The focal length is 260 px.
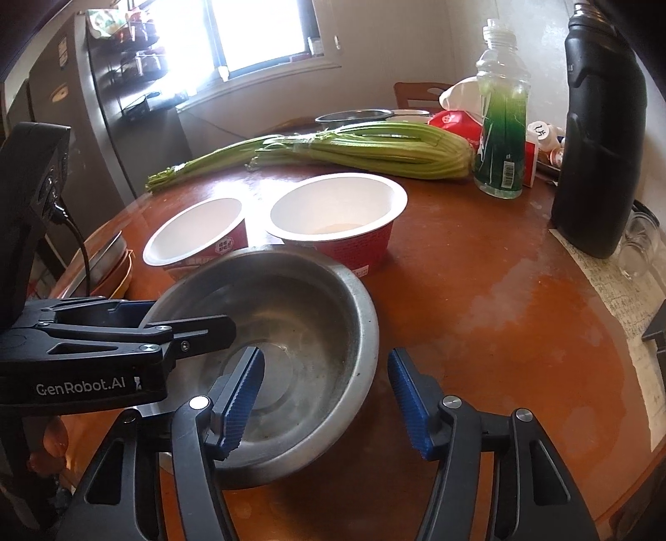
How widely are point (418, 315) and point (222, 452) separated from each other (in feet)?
0.454

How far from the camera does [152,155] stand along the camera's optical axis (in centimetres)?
87.7

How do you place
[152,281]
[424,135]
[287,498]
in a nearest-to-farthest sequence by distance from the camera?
[287,498]
[152,281]
[424,135]

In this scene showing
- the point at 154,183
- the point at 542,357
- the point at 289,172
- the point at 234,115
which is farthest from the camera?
the point at 234,115

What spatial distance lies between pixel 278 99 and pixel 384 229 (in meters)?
1.312

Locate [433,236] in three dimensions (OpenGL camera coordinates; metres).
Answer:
(0.095, 0.044, -0.217)

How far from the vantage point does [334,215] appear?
23.3cm

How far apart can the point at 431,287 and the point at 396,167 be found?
0.684 feet

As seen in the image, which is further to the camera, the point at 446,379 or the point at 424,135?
the point at 424,135

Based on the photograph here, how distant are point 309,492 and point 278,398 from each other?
5.6 centimetres

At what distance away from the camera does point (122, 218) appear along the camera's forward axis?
18.66 inches

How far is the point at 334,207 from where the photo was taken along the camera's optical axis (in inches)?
8.99

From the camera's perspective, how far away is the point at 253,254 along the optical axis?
16.2 cm

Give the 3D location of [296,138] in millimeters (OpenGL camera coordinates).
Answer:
(-55, 253, -391)

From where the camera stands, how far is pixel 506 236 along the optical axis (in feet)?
0.665

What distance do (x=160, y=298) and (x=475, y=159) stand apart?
36.2cm

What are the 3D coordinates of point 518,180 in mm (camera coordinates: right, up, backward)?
(230, 126, -229)

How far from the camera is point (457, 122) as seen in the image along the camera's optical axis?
0.292 meters

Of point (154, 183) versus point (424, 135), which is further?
point (154, 183)

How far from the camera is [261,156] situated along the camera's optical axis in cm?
44.2

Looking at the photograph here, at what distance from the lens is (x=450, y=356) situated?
0.135 meters

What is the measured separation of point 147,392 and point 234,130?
1474 millimetres

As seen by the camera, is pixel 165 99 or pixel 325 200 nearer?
pixel 325 200
